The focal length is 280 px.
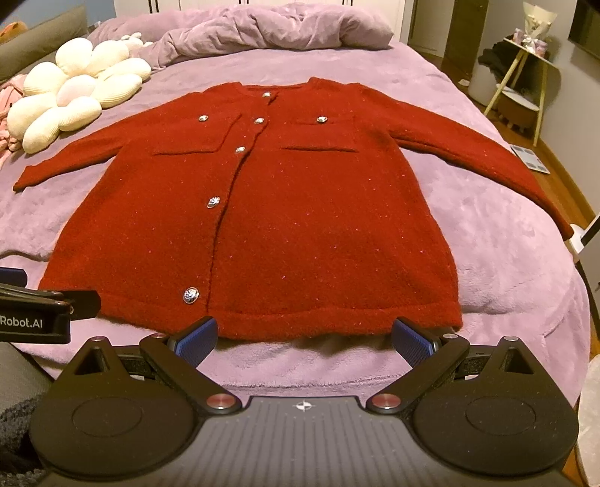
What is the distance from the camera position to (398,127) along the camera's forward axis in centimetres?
40.3

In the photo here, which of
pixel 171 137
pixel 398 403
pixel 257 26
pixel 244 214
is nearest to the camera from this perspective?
pixel 398 403

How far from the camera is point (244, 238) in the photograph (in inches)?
11.13

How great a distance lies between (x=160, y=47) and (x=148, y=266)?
3.445 feet

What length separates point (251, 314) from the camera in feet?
0.81

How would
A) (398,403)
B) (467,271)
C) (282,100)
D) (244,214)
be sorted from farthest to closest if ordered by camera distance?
1. (282,100)
2. (244,214)
3. (467,271)
4. (398,403)

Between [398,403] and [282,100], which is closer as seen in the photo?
[398,403]

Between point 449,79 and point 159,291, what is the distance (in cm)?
99.6

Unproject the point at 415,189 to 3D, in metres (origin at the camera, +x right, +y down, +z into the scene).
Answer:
(0.134, -0.077, 0.310)

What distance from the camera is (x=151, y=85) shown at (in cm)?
69.7

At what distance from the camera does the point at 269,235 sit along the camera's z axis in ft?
0.93

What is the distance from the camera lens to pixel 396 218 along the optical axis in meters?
0.29

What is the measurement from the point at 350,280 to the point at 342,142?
0.23 m

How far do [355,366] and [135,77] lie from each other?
98.1 cm

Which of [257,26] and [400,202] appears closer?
[400,202]

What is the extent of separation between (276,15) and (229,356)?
3.746 feet

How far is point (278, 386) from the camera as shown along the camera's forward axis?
0.23 m

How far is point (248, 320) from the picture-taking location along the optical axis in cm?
24.3

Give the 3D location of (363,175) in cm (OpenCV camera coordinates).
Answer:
(7.5, -9.9, 33.9)

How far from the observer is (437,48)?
2.77 m

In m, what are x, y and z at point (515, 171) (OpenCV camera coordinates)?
(0.365, -0.143, 0.362)

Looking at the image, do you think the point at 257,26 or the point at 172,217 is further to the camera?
the point at 257,26

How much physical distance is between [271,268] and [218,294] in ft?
0.19
